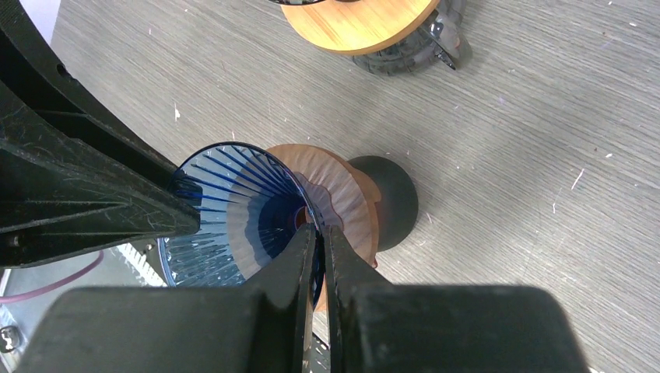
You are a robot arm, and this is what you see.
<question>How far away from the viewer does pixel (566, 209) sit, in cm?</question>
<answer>About 25.5 centimeters</answer>
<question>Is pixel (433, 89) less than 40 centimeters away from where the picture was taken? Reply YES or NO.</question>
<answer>YES</answer>
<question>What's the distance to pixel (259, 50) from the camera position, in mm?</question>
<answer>About 369 millimeters</answer>
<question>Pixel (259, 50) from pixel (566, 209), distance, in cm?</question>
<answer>About 32.8 centimeters</answer>
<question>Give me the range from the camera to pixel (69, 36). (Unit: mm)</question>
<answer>About 528 millimeters</answer>
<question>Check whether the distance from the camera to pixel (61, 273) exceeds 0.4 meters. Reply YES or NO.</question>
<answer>YES</answer>
